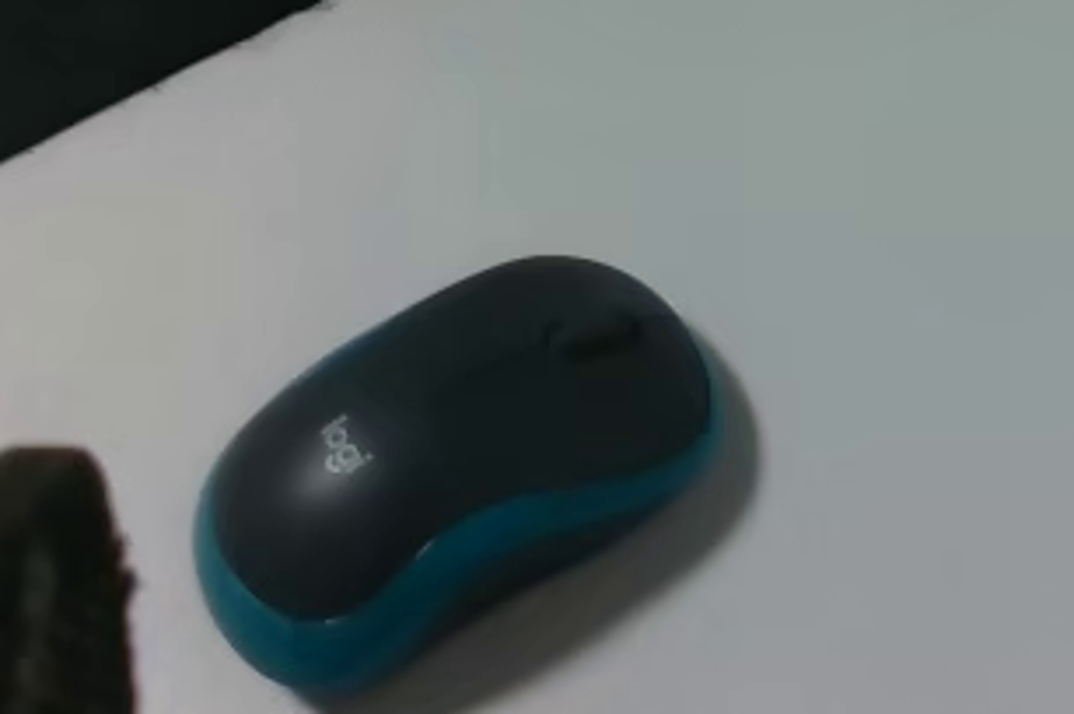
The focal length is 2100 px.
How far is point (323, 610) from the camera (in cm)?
36.5
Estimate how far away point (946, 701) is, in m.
0.374
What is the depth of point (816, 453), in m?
0.406
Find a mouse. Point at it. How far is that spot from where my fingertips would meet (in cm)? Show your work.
Where the fingertips would meet: pixel (933, 597), depth ≈ 12.0 cm
Mouse: pixel (526, 411), depth ≈ 37.8 cm
Forward = object depth - fingertip depth = 37.8 - 12.0 = 25.8 cm
Right of the fingertips ≈ -6.3 cm
Down from the fingertips ≈ 3.3 cm
Distance = √(forward² + right² + down²) = √(25.8² + (-6.3)² + 3.3²) = 26.8 cm
